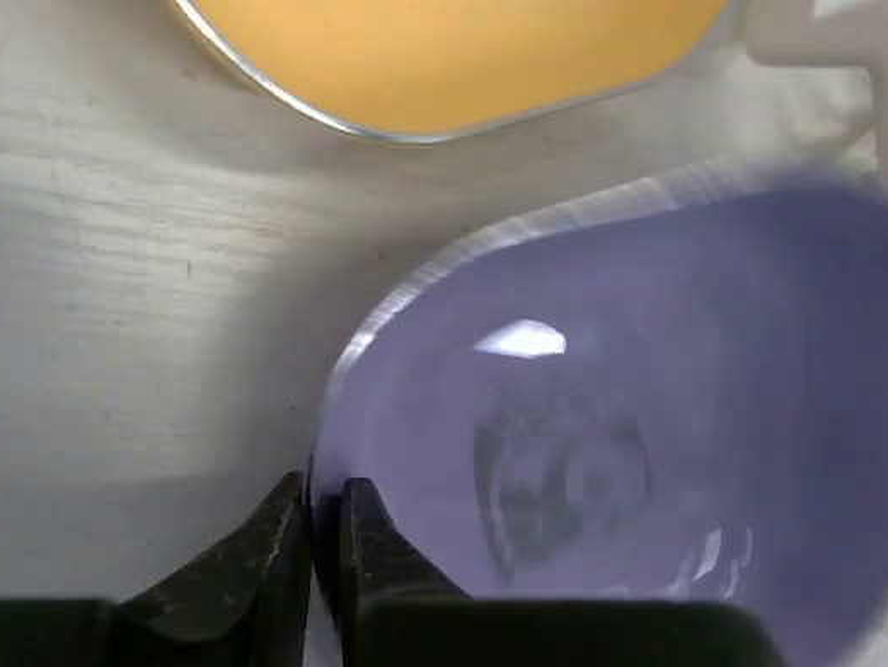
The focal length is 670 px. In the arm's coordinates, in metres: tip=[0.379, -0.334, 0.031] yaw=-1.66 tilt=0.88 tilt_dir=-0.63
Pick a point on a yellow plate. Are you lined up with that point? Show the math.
Yellow plate: at (386, 69)
Going straight down, the gripper lands at: (315, 485)
Offset right in the image ≈ 0.012 m
Offset up in the image ≈ 0.090 m
Image right, in the arm's axes = (cos(yaw), sin(yaw)) = (cos(-1.66), sin(-1.66)) = (-0.089, -0.996)
Image up, in the arm's axes = (-sin(yaw), cos(yaw)) = (0.996, -0.089)
Move = offset right · image right + offset up · image up = 0.012 · (-0.089, -0.996) + 0.090 · (0.996, -0.089) = (0.089, -0.020) m
Goal = tip + move = (0.379, -0.334) + (0.089, -0.020) = (0.468, -0.354) m
Distance to move = √(0.089² + (-0.020)²) = 0.091 m
Lined up (within 0.02 m)? 0.091 ≥ 0.02, so no
